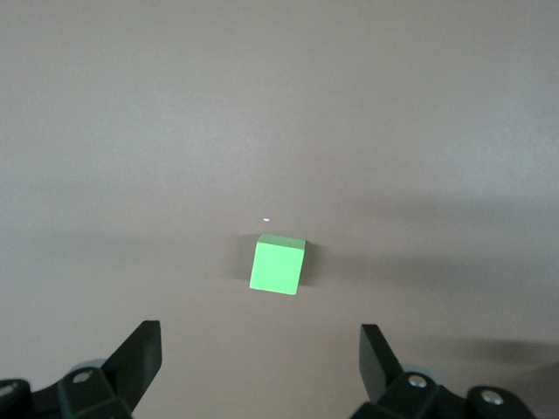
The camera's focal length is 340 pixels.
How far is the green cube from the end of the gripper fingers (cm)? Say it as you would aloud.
Twenty-five centimetres.
